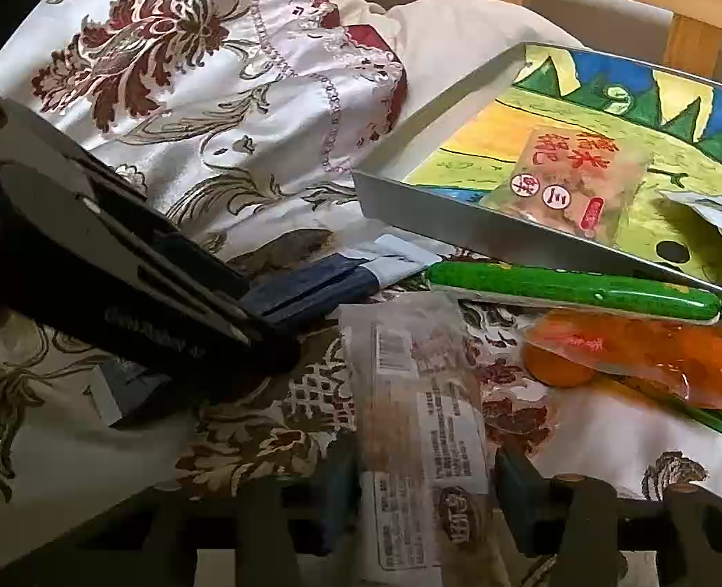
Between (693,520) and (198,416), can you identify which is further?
(198,416)

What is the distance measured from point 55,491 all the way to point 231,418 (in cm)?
7.5

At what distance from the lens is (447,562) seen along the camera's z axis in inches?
4.28

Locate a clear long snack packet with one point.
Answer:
(421, 428)

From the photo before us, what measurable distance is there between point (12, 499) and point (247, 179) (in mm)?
237

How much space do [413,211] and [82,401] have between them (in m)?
0.20

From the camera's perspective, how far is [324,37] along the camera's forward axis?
39.0 centimetres

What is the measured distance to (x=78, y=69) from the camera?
35.6 cm

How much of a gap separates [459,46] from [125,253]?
0.39 meters

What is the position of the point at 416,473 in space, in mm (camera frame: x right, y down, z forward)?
(13, 46, 126)

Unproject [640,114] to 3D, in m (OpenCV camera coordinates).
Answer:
(0.220, -0.150, 0.361)

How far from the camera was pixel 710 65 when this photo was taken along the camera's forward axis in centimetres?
33.5

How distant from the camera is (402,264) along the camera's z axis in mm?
263

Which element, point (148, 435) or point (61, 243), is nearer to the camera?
point (61, 243)

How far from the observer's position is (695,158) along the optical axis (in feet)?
1.03

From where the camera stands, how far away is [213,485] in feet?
0.54

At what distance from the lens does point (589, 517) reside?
0.07 metres
